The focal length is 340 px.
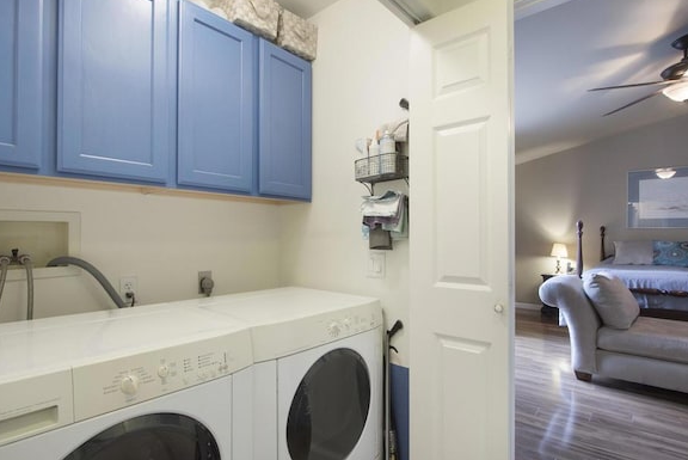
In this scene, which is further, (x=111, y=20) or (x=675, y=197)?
(x=675, y=197)

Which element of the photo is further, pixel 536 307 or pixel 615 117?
pixel 536 307

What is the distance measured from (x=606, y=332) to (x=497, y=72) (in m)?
2.56

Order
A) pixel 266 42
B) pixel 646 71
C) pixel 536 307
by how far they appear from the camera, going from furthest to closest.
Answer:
pixel 536 307
pixel 646 71
pixel 266 42

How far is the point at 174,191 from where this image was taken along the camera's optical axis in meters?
1.65

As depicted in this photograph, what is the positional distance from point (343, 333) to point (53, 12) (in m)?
1.51

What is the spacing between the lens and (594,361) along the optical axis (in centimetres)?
271

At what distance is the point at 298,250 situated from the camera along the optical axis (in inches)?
83.3

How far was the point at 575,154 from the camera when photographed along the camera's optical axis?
5.53 metres

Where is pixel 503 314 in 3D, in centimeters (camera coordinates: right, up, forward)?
(57, -30, 119)

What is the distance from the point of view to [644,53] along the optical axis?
3.10 m

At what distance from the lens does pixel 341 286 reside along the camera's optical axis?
74.0 inches

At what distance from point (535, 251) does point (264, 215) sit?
520cm

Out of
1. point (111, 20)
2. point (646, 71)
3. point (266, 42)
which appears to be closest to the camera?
point (111, 20)

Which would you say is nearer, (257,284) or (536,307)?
(257,284)

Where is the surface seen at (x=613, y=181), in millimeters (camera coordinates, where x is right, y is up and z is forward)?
(4198, 757, 5252)

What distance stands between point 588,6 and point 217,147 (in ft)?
8.35

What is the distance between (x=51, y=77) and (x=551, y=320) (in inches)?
223

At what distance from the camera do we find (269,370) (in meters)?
1.11

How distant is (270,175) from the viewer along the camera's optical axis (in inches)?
70.0

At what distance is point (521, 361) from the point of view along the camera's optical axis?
3.25m

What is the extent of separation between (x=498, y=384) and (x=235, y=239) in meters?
1.51

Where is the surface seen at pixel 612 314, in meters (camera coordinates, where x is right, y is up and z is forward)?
(2.11, -0.67, 2.63)
